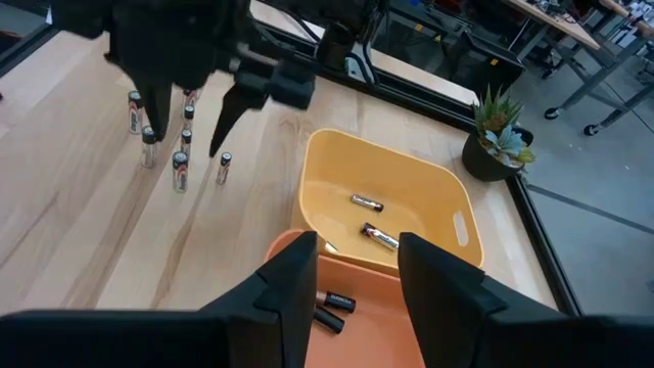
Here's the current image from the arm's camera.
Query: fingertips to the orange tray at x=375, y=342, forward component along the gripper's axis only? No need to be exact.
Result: Roughly 15 centimetres ahead of the tips.
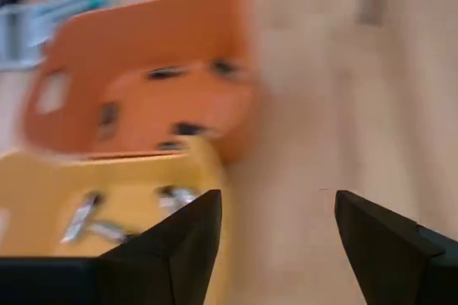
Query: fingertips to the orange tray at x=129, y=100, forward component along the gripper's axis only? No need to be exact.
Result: Roughly 22 centimetres ahead of the tips.
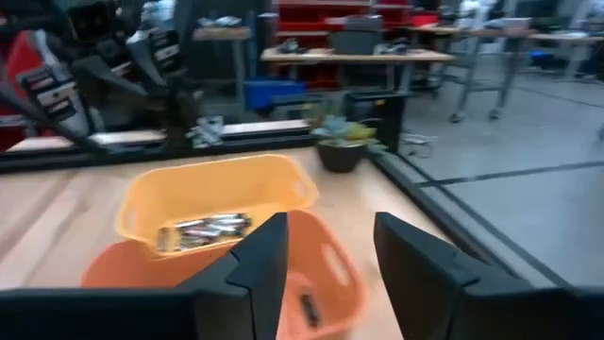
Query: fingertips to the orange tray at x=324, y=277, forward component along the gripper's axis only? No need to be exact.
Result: Roughly 14 centimetres ahead of the tips.
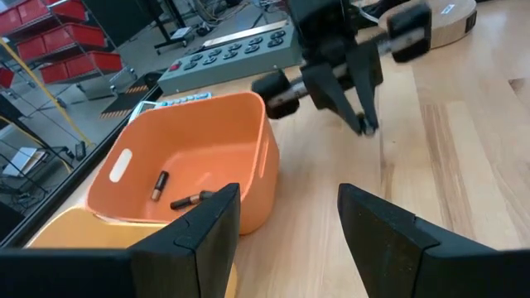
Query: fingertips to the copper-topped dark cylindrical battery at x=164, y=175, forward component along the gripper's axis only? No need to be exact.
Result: Roughly 25 centimetres ahead of the tips.
